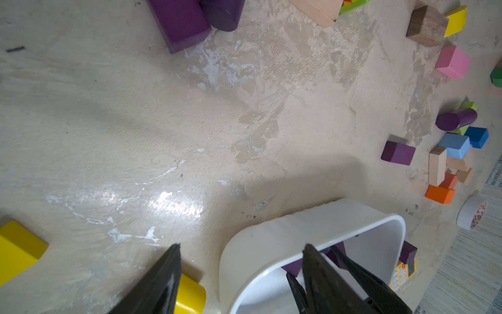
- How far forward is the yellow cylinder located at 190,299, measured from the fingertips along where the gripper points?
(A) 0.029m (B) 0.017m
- (A)
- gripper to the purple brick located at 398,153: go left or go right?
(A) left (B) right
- (B)
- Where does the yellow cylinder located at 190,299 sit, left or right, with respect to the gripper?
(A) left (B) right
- (A)
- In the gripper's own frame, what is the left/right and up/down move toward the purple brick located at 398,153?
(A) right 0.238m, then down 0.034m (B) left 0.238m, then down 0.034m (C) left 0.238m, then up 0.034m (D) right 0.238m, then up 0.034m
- (A)
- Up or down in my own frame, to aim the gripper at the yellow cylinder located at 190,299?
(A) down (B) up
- (A)
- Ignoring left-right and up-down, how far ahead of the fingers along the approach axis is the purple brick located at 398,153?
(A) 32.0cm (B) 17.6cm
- (B)
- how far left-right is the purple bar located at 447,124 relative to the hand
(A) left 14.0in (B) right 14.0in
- (B)
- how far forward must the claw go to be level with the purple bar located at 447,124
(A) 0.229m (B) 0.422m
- (A)
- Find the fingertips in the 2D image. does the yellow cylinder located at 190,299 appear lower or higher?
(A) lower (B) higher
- (A)
